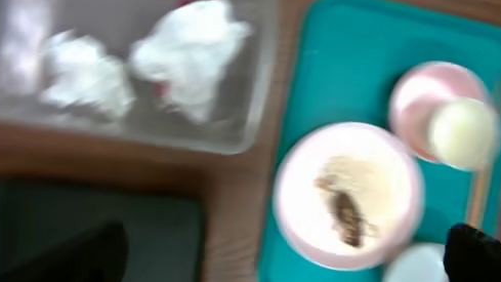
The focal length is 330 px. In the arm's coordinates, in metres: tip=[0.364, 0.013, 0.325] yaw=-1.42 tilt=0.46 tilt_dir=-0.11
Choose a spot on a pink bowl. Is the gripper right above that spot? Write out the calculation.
Pink bowl: at (340, 138)
Spot straight below the gripper: (253, 143)
Error right in the picture ≈ 0.109 m
Error up in the picture ≈ 0.007 m
Picture right, in the arm's axes = (cos(yaw), sin(yaw)) = (cos(-1.42), sin(-1.42)) = (0.150, -0.989)
Picture up, in the arm's axes = (-sin(yaw), cos(yaw)) = (0.989, 0.150)
Move = error right * picture right + error up * picture up = 0.109 * (0.150, -0.989) + 0.007 * (0.989, 0.150) = (0.023, -0.107) m
Goal = tip + move = (0.364, 0.013) + (0.023, -0.107) = (0.387, -0.094) m
Distance to move = sqrt(0.023^2 + (-0.107)^2) = 0.109 m
Lined up (within 0.02 m)? 0.109 >= 0.02, so no
